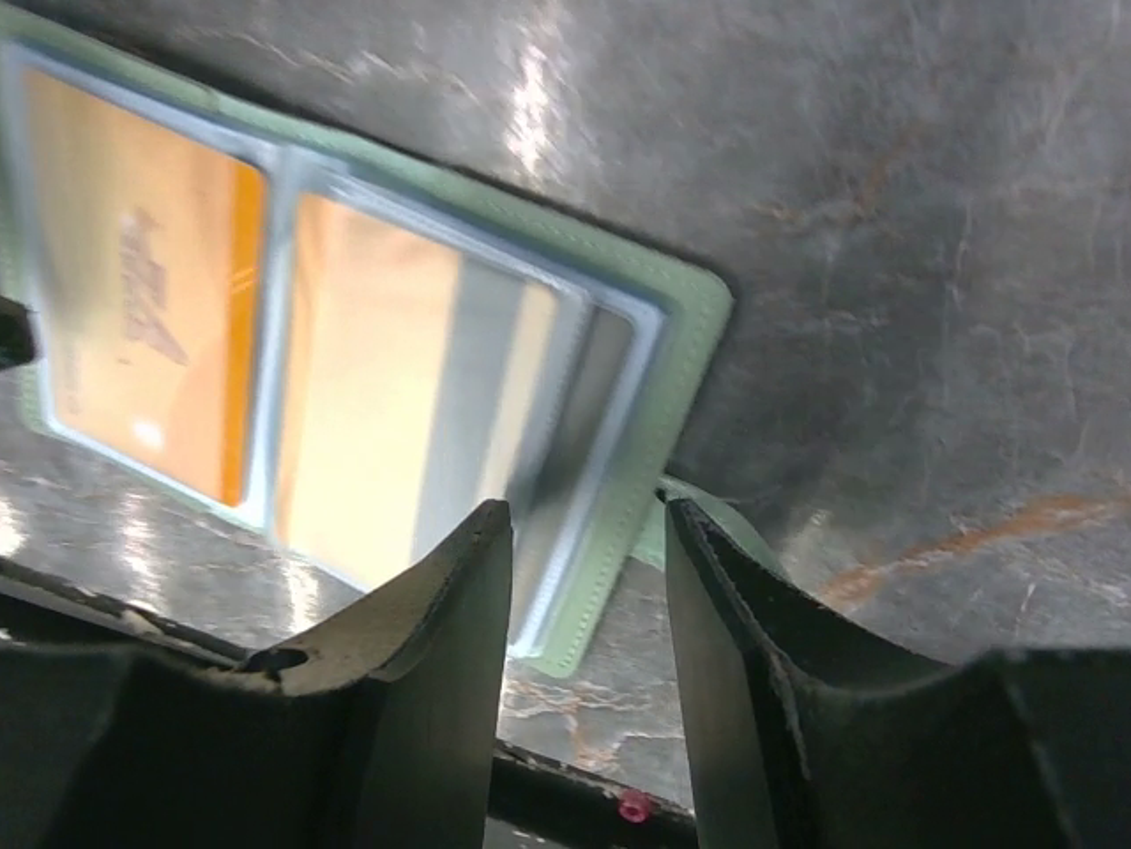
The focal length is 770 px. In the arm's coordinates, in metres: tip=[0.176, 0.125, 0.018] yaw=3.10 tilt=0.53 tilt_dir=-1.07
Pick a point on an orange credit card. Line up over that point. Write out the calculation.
Orange credit card: at (149, 204)
Spot straight below the gripper: (606, 486)
Offset right in the image ≈ -0.097 m
Offset up in the image ≈ 0.054 m
Image right, in the arm's axes = (cos(yaw), sin(yaw)) = (cos(3.10), sin(3.10)) = (-0.999, 0.042)
Image up, in the arm's axes = (-sin(yaw), cos(yaw)) = (-0.042, -0.999)
Move = offset right × image right + offset up × image up = -0.097 × (-0.999, 0.042) + 0.054 × (-0.042, -0.999) = (0.095, -0.058) m
Target = tip + move = (0.176, 0.125) + (0.095, -0.058) = (0.271, 0.067) m
Length of the move = √(0.095² + (-0.058)²) = 0.111 m
Lined up before moving (within 0.02 m)? 0.111 ≥ 0.02, so no
